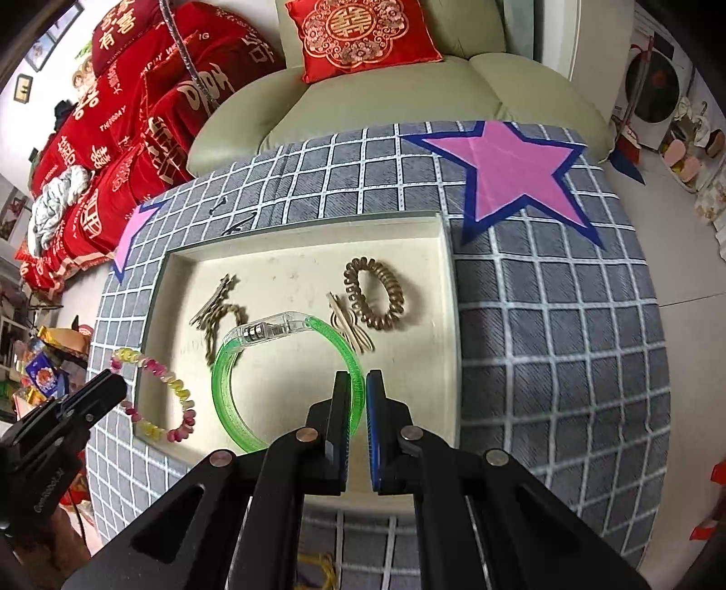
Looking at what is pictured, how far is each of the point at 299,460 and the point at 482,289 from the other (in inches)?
7.29

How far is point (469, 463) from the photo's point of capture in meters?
0.063

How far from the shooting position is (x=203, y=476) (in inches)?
2.02

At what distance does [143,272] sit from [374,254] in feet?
1.086

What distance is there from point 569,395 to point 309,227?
248mm

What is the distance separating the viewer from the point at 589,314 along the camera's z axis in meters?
0.172

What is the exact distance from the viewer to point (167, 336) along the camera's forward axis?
253mm

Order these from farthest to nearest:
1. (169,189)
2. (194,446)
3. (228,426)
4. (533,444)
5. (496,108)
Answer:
(169,189) > (496,108) > (194,446) > (533,444) > (228,426)

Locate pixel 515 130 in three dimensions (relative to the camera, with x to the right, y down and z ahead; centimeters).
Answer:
(19.6, -22.1, 24.9)

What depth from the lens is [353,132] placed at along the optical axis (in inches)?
11.70

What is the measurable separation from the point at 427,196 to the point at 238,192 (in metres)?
0.228

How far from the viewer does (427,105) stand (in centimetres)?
41.9

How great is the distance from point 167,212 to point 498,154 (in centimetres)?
46.9

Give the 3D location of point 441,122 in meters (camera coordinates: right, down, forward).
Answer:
(0.104, -0.229, 0.273)

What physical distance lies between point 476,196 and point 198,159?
63.0 cm

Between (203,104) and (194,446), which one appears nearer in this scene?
(194,446)

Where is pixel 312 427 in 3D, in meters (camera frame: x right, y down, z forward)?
(-0.013, 0.036, 0.080)

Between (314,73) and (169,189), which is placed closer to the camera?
(314,73)

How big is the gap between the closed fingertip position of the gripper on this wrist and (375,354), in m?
0.074

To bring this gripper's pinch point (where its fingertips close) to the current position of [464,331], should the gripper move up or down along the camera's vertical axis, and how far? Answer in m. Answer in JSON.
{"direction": "up", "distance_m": 0.021}

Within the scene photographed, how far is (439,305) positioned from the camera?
0.203 metres

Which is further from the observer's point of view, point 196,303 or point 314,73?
point 314,73

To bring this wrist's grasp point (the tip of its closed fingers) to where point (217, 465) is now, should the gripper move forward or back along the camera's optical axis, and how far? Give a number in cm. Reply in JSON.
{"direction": "back", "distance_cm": 7.3}

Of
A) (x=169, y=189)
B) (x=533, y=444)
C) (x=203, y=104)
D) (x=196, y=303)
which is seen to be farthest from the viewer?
(x=169, y=189)

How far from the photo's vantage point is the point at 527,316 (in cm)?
18.5

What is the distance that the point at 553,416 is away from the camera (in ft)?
0.510

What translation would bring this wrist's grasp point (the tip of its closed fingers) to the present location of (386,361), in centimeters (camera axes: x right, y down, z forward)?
(2.1, 0.1, 6.9)
